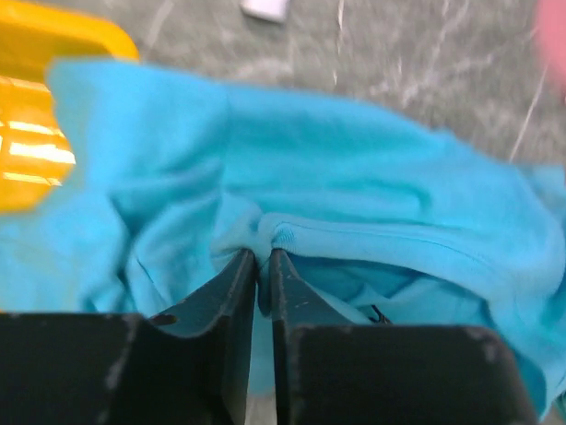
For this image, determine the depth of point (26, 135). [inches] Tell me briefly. Roughly 8 in.
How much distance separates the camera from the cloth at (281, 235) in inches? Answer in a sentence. The depth is 6 in.
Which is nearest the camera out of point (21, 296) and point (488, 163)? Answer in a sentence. Point (21, 296) sits closer.
